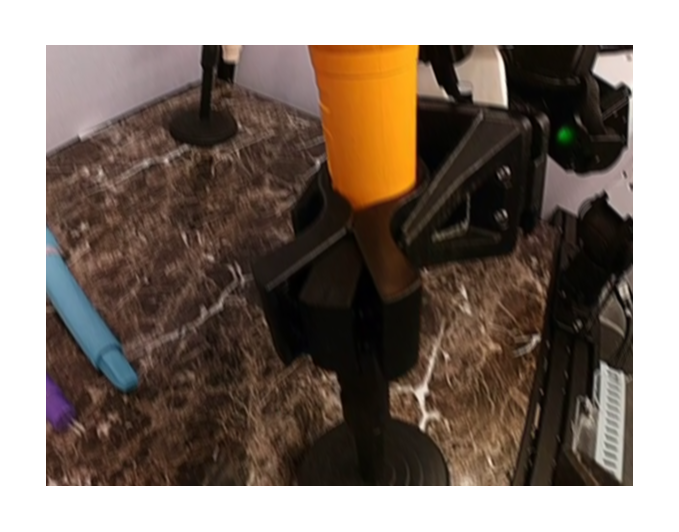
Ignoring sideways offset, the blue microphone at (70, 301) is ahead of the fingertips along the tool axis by 222 mm.
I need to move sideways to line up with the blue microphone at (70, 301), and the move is 292 mm to the left.
